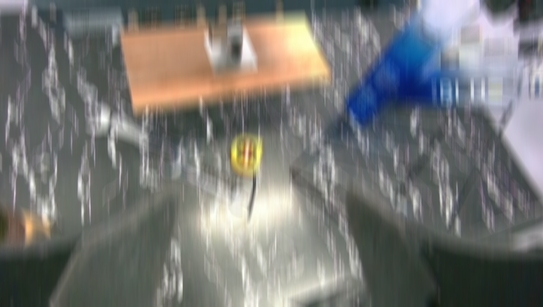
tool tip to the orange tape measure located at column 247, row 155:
0.375 m
